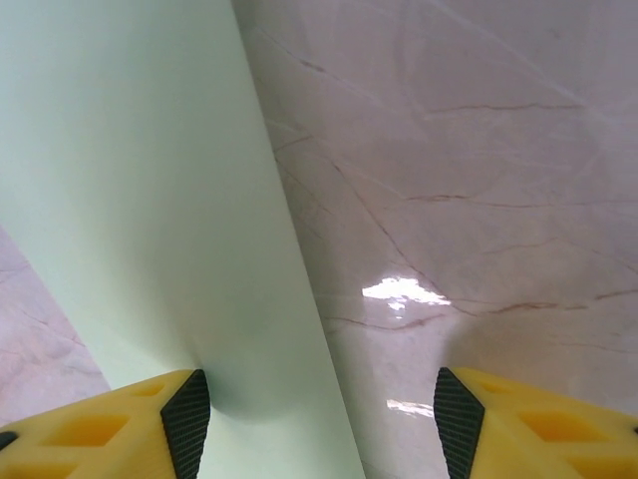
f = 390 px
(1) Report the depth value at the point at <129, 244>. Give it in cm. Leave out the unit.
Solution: 10.6
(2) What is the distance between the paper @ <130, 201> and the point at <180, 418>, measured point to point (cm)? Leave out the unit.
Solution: 5.5
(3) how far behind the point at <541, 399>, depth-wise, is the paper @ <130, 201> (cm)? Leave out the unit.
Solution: 2.9
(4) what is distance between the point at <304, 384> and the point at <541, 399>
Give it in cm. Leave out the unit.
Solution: 5.9
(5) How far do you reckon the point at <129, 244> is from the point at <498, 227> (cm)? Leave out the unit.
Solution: 9.2
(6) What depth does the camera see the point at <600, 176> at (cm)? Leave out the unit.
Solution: 6.7
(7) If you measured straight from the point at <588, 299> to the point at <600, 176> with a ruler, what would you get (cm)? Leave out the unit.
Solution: 2.5
